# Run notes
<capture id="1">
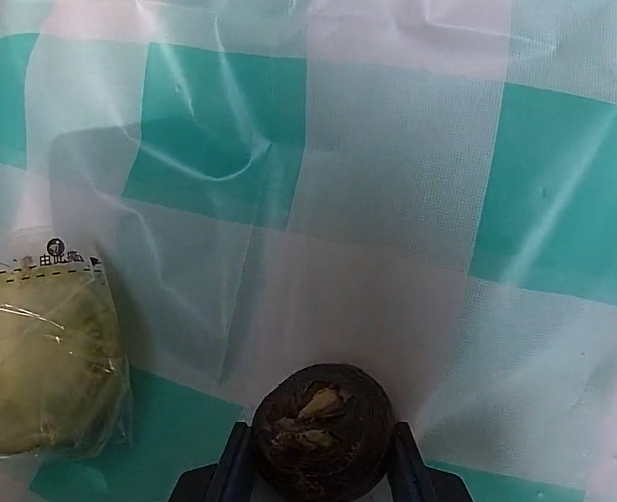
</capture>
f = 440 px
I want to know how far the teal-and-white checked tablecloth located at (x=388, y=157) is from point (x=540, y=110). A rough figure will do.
About 5 cm.
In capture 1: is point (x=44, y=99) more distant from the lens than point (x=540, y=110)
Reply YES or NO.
YES.
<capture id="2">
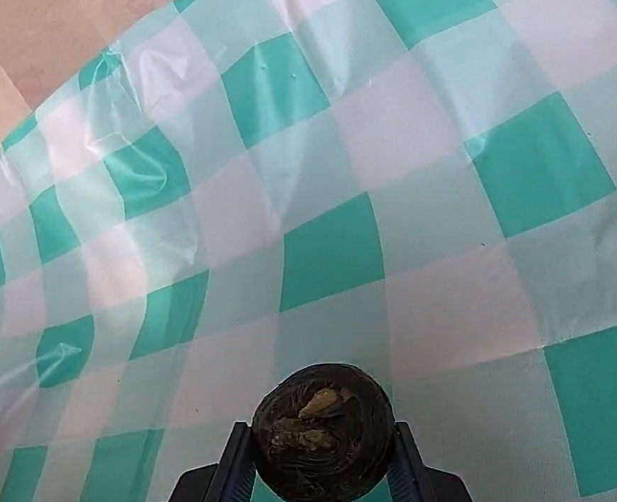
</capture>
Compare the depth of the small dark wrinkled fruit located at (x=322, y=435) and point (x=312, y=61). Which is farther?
Point (x=312, y=61).
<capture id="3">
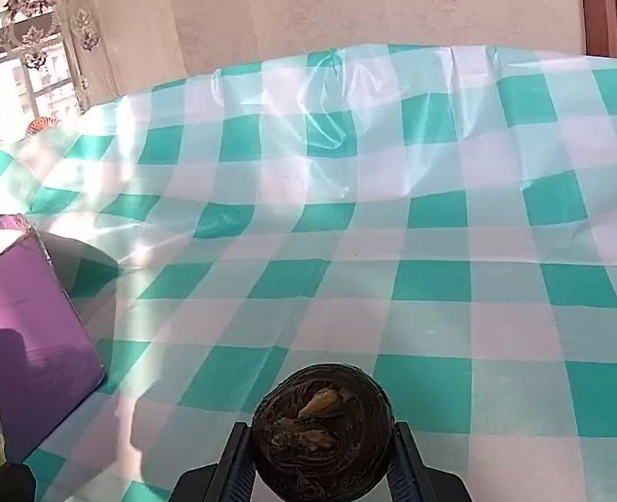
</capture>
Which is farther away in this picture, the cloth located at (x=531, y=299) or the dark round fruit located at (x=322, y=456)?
The cloth.
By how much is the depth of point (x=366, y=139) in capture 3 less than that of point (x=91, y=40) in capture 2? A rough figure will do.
31 cm.
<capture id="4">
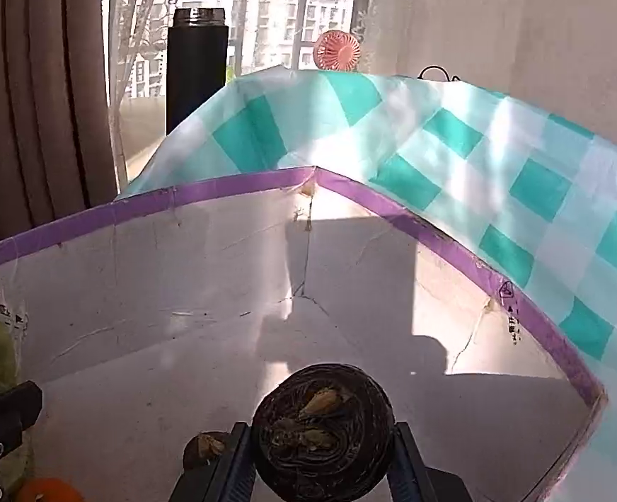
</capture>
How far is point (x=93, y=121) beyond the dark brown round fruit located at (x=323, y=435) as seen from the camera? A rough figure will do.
About 58 cm.
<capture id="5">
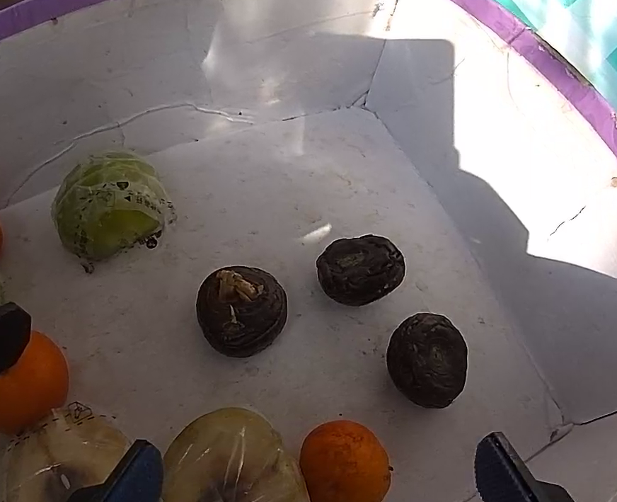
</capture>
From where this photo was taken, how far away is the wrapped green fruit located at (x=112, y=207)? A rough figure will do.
About 19 cm.
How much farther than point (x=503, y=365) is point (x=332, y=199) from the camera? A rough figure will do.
About 4 cm.
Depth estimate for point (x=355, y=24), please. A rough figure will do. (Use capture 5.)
About 23 cm.
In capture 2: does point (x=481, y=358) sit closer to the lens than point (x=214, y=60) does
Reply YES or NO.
YES.
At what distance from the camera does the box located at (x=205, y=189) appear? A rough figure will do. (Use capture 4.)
About 28 cm.
